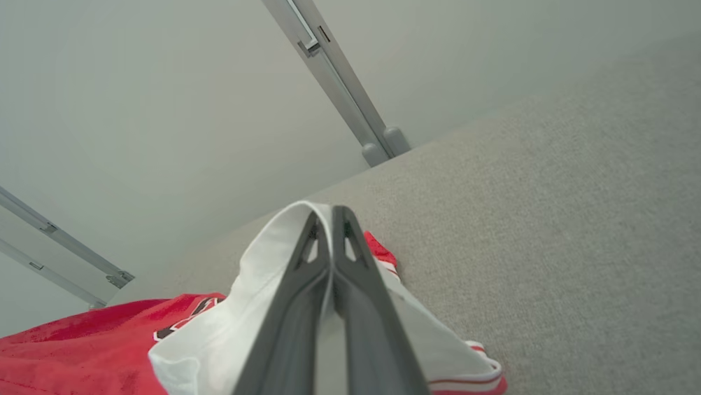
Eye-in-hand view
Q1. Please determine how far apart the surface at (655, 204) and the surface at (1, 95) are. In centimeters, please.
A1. 109.1 cm

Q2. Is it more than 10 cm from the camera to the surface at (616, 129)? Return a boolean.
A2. true

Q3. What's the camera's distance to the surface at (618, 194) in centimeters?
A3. 25.5 cm

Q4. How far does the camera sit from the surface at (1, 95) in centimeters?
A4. 67.0 cm

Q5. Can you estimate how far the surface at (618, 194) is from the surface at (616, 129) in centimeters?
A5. 7.2 cm

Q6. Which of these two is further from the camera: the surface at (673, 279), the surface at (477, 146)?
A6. the surface at (477, 146)

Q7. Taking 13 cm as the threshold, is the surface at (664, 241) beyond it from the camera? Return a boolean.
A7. true

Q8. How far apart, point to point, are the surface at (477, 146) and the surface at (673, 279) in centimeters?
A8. 20.2 cm

